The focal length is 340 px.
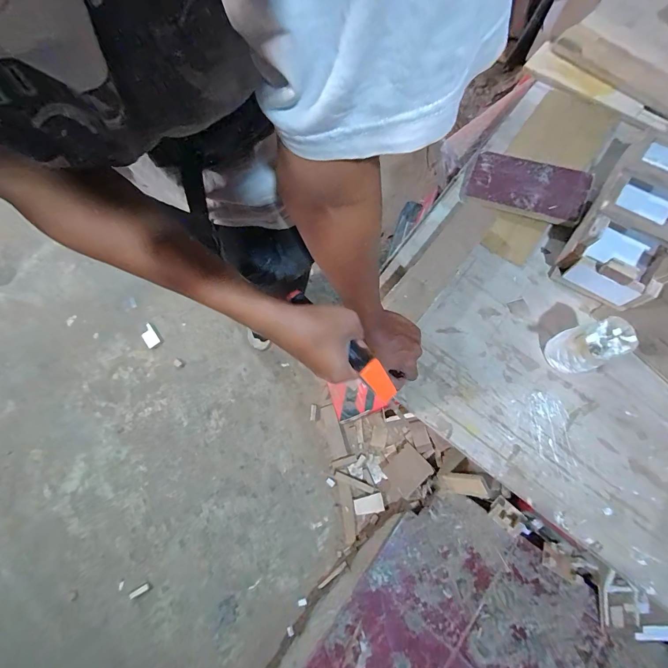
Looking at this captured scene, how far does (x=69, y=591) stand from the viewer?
107.3 cm

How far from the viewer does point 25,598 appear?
1072 millimetres

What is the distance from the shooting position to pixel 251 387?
50.21 inches

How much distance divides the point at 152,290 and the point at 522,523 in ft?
4.92

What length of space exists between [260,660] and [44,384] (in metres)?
1.21

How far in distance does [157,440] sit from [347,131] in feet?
4.35

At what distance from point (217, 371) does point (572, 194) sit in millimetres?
1167

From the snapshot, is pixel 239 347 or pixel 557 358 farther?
pixel 239 347

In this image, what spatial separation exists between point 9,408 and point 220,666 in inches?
45.64

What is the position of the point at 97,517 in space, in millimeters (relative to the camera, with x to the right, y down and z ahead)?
(-802, 623, 1170)

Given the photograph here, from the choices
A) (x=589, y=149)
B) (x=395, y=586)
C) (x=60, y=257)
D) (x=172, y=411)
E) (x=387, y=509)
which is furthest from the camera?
(x=60, y=257)

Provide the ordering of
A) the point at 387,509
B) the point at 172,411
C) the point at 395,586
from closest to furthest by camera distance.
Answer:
the point at 395,586, the point at 387,509, the point at 172,411

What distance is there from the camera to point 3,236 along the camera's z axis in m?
1.46

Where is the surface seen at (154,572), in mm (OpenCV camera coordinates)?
(-577, 766, 1109)

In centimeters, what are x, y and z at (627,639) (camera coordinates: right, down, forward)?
(77.2, 80.3, 90.8)

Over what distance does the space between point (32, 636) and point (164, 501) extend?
528 millimetres

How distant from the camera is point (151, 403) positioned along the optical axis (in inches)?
50.00

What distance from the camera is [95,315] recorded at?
1.39 meters

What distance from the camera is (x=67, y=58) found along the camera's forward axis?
17.0 centimetres

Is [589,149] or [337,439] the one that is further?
[337,439]

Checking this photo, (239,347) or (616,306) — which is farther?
(239,347)

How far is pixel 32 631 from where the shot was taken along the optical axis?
108.5 cm

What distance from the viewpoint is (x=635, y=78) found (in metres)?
0.64
